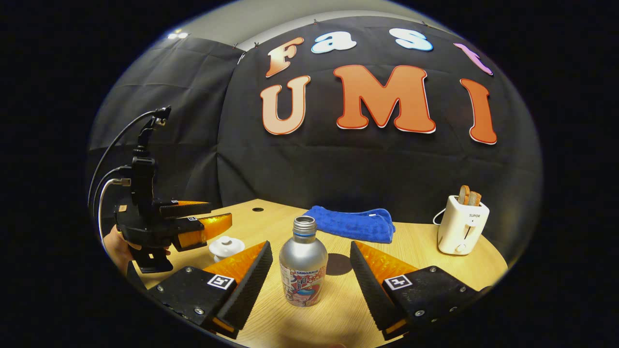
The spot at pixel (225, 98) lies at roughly 0.865 m from the camera.
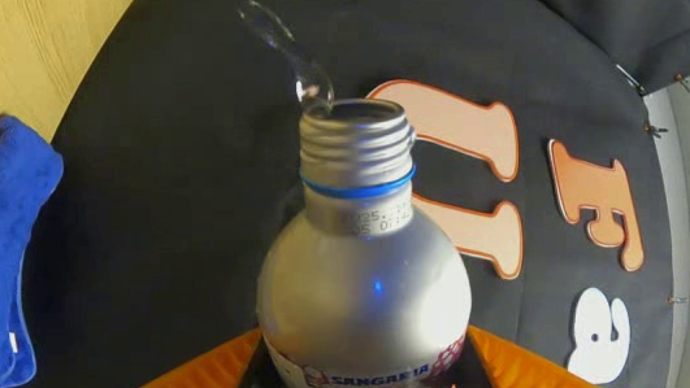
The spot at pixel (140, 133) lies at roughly 0.443 m from the camera.
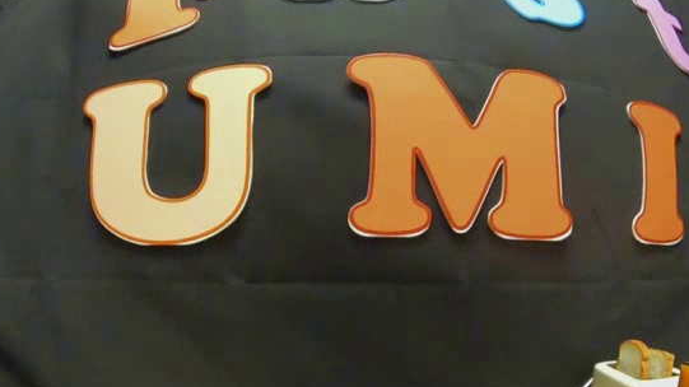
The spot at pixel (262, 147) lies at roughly 0.593 m from the camera.
